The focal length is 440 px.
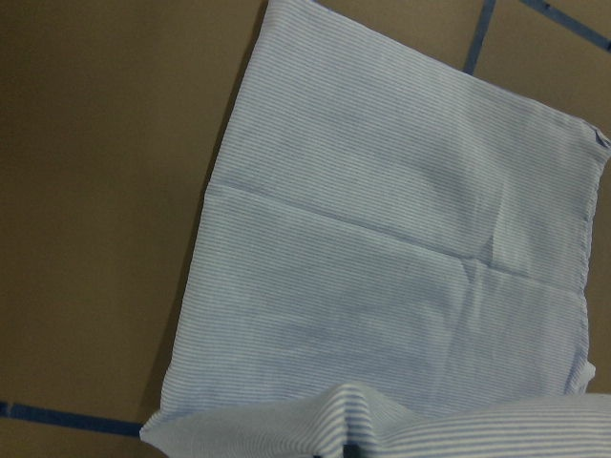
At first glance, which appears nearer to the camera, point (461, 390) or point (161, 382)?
point (161, 382)

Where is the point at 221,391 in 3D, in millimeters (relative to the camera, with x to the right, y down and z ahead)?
(-60, 112, 311)

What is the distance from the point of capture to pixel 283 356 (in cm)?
32.5

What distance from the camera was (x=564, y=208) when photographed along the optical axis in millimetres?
367

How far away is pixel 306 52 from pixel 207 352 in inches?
8.58

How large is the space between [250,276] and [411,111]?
0.168 m

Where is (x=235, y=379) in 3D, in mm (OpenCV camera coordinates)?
(-50, 105, 315)

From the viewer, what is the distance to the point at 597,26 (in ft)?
1.212

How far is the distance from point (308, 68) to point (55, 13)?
0.523ft

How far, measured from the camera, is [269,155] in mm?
307

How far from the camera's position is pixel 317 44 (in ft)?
1.003

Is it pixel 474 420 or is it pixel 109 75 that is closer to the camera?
pixel 474 420

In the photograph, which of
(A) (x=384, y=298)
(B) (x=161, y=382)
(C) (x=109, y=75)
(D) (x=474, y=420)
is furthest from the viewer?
(A) (x=384, y=298)

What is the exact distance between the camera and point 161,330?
1.003ft

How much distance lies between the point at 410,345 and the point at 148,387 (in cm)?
19.7

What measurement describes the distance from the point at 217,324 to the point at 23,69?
7.87 inches

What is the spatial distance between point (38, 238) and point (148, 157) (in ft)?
0.277

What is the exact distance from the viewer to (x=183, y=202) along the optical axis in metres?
0.300

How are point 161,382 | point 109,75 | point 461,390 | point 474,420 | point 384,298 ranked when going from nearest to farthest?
point 474,420, point 109,75, point 161,382, point 384,298, point 461,390

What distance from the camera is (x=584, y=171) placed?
37.0cm

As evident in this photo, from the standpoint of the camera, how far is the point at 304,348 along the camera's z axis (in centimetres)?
32.8

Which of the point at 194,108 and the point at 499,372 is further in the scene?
the point at 499,372

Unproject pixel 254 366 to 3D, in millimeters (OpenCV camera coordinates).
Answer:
(-37, 97, 319)
